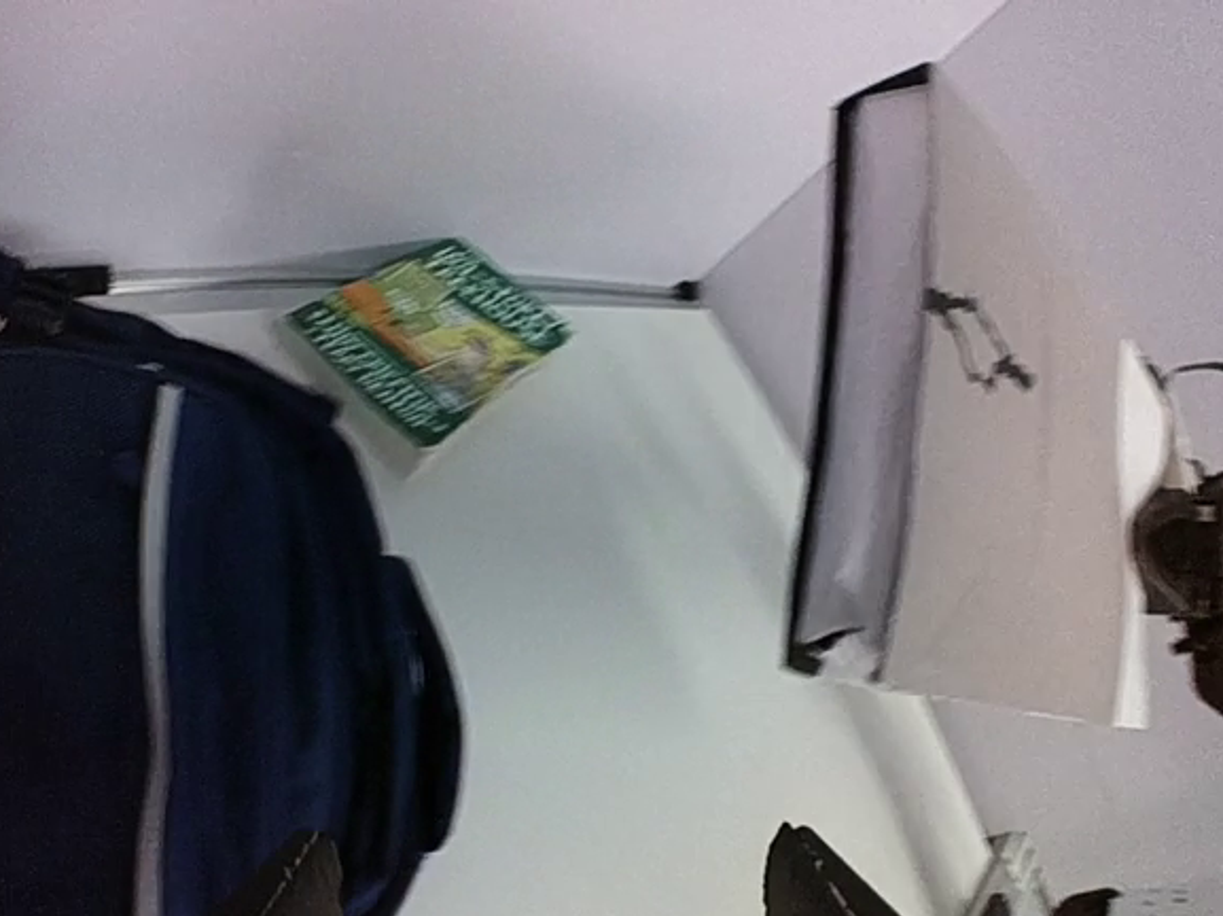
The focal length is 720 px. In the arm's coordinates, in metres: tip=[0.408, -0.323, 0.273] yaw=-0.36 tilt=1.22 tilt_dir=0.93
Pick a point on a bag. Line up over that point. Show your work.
Bag: at (96, 639)
Spot straight below the gripper: (211, 910)
Gap right in the image ≈ -0.078 m
Gap up in the image ≈ 0.080 m
Image right, in the arm's axes = (cos(yaw), sin(yaw)) = (cos(-0.36), sin(-0.36)) = (0.936, -0.352)
Image up, in the arm's axes = (-sin(yaw), cos(yaw)) = (0.352, 0.936)
Move = gap right * image right + gap up * image up = -0.078 * (0.936, -0.352) + 0.080 * (0.352, 0.936) = (-0.045, 0.102) m
New position = tip + move = (0.408, -0.323) + (-0.045, 0.102) = (0.363, -0.221) m
Distance to move = sqrt((-0.045)^2 + 0.102^2) = 0.111 m
Lined up before moving (within 0.02 m)? 0.111 >= 0.02, so no
